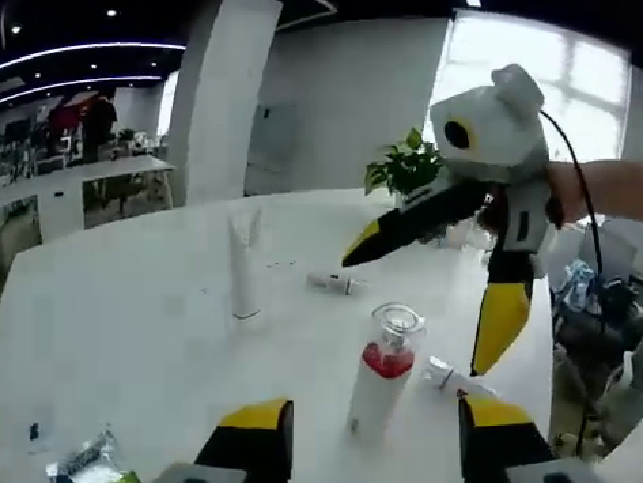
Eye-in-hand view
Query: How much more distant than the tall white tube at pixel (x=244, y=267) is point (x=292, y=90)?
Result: approximately 278.6 centimetres
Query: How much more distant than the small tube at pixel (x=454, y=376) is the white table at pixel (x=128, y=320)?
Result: approximately 6.6 centimetres
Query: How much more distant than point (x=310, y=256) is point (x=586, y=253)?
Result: approximately 51.0 centimetres
